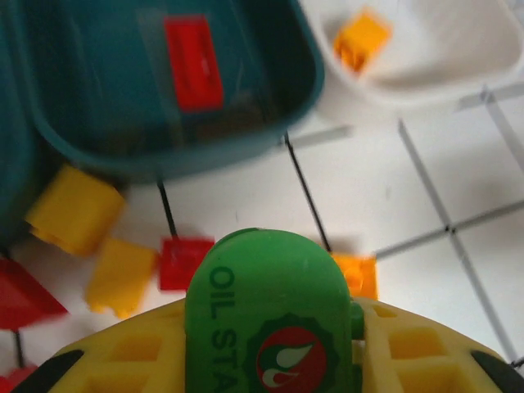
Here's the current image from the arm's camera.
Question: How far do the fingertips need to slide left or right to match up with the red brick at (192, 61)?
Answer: 2.1 inches to the left

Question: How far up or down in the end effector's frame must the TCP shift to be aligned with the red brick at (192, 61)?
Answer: 2.2 inches up

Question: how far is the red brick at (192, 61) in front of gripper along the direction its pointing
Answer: 7.4 inches

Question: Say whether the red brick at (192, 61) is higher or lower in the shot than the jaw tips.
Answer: higher

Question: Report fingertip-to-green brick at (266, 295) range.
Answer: 1.5 inches

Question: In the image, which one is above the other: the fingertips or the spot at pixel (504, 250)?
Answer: the spot at pixel (504, 250)

